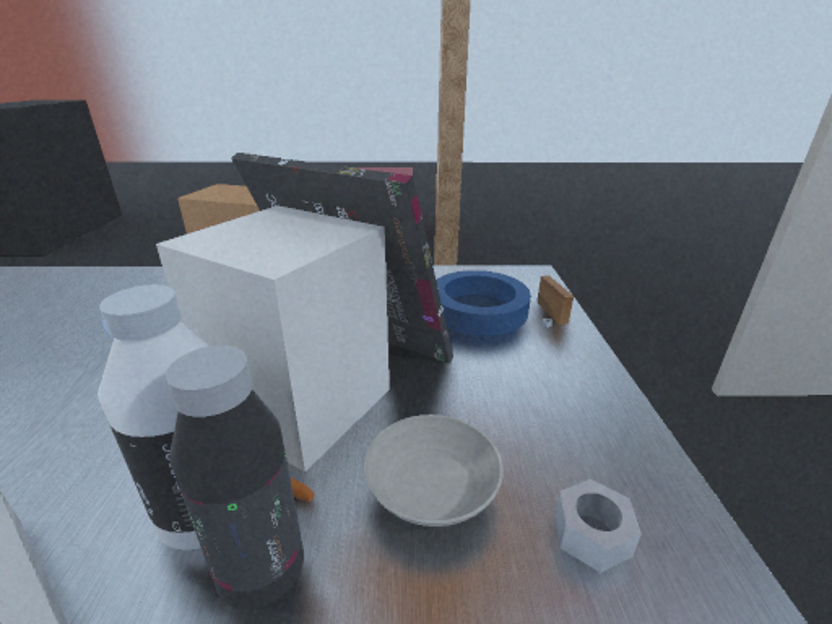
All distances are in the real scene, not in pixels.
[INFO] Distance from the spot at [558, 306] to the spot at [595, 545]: 26.8 centimetres
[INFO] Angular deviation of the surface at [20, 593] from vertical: 90°
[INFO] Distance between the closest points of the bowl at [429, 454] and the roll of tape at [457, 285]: 14.8 centimetres
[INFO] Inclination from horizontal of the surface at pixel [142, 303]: 1°
